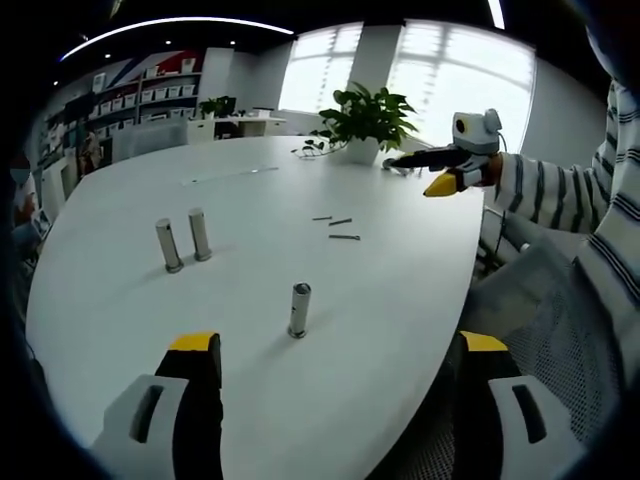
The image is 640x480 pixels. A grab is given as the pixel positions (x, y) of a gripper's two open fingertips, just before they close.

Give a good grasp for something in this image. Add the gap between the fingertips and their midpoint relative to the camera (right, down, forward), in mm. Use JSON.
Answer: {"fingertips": [[183, 237], [214, 230]], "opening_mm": 42, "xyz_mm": [-165, -13, 223]}

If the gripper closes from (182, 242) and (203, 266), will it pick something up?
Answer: No

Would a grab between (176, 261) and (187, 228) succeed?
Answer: No

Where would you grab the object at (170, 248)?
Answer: [[147, 247], [190, 242]]

